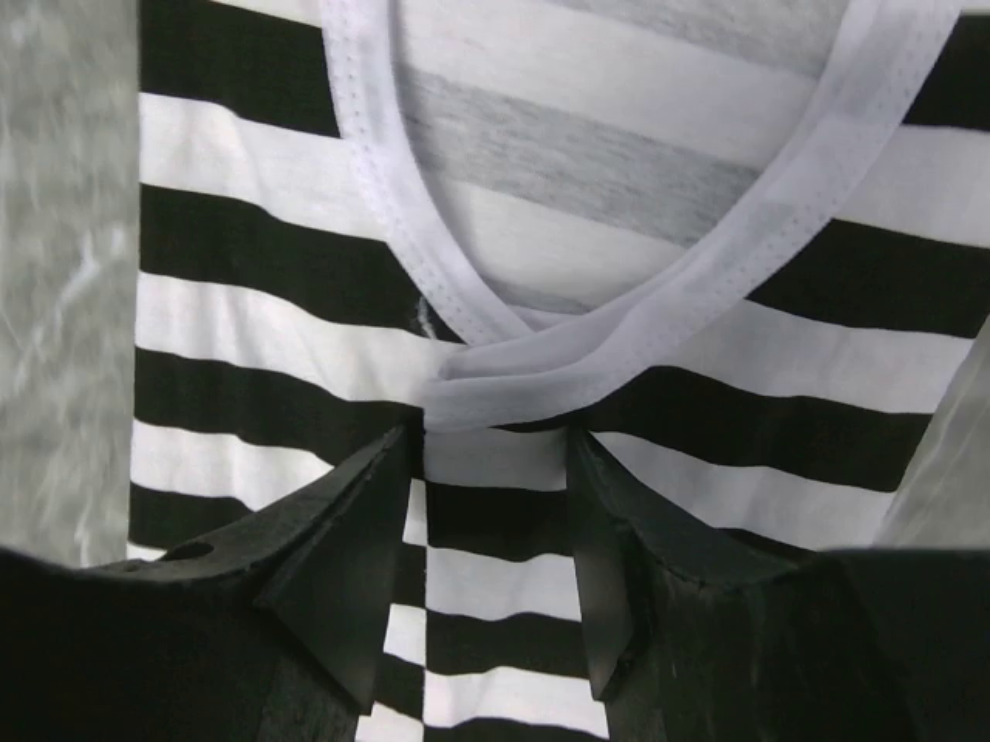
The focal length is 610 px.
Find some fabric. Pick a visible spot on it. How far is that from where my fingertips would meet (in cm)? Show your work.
Where the fingertips would meet: at (485, 443), depth: about 14.9 cm
Fabric: at (768, 398), depth: about 14.0 cm
Forward = object depth - fingertip depth = 14.0 - 14.9 = -0.9 cm
Right of the fingertips: about 6.6 cm
Down from the fingertips: about -1.1 cm
Straight-line distance = sqrt(forward^2 + right^2 + down^2) = sqrt((-0.9)^2 + 6.6^2 + (-1.1)^2) = 6.8 cm
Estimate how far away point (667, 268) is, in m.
0.13
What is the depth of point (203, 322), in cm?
14.6
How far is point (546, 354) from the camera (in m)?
0.14
